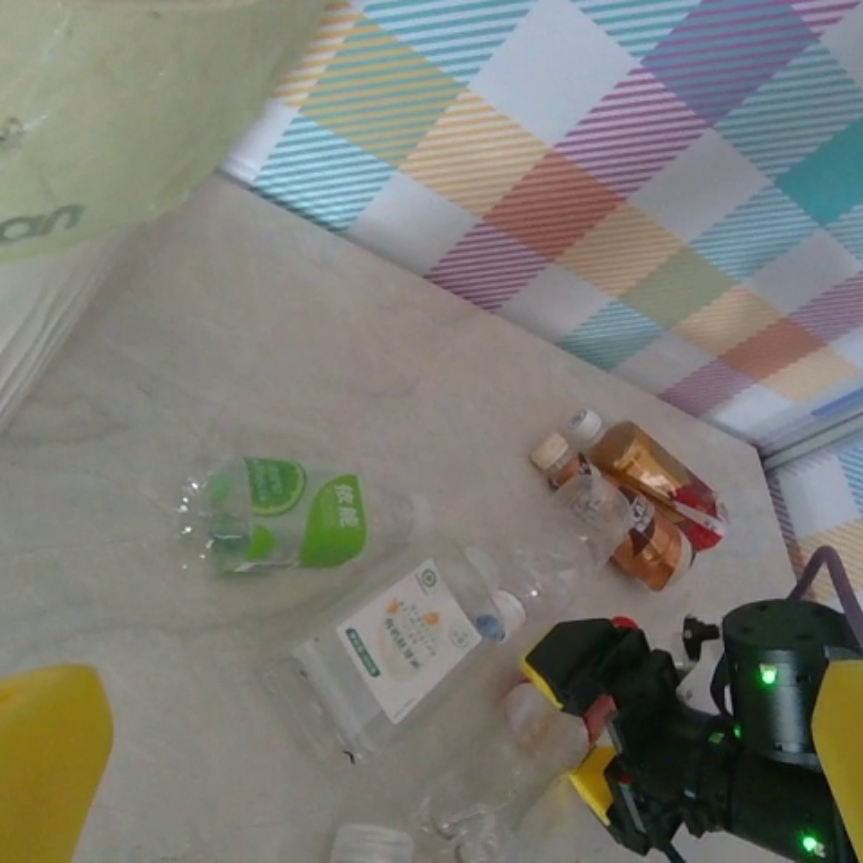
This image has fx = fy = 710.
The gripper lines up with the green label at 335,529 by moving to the left.
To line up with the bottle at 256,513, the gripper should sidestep left.
